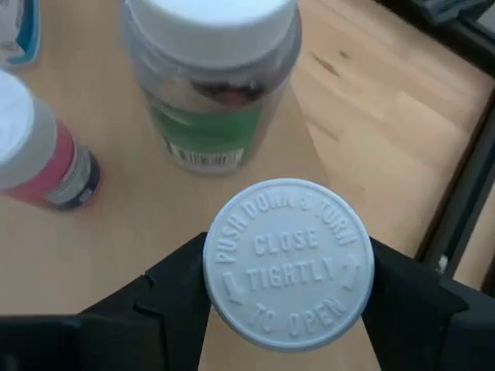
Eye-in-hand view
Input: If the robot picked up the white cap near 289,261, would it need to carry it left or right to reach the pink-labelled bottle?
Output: left
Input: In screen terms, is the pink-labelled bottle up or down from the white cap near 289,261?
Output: up
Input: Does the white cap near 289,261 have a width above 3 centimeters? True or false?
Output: True
